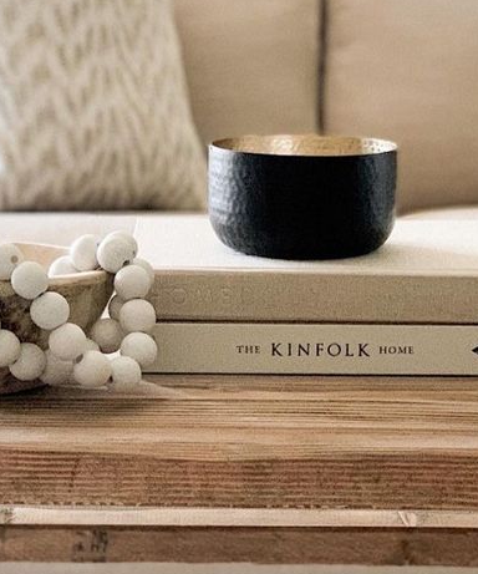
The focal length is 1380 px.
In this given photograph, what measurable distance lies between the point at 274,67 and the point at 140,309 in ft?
4.07

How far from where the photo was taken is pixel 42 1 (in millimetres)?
1852

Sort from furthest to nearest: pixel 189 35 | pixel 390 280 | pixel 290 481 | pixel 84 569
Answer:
1. pixel 189 35
2. pixel 84 569
3. pixel 390 280
4. pixel 290 481

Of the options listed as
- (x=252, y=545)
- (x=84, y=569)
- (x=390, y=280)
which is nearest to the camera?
(x=390, y=280)

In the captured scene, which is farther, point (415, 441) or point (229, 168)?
point (229, 168)

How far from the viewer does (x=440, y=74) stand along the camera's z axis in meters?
2.04

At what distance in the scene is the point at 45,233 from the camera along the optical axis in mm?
1695

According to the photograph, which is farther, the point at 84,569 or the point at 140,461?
the point at 84,569

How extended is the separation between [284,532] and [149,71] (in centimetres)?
88

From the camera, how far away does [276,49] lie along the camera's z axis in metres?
2.07

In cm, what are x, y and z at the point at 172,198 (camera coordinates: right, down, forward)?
(-9, -12, 190)

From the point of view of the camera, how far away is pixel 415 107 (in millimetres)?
2036

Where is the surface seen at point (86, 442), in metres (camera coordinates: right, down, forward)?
(-0.09, 0.09, 0.78)

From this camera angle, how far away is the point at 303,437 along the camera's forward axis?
79cm

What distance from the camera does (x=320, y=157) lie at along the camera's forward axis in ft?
3.06

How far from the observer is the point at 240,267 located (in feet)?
3.04

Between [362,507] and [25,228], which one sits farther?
[25,228]

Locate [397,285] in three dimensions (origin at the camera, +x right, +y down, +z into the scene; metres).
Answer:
(0.10, 0.00, 0.92)

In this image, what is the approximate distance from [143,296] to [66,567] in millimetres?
790

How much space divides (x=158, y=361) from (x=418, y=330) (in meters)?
0.18

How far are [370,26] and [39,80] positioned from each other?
20.9 inches

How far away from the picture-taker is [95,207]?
6.16ft

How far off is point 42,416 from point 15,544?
0.43 m
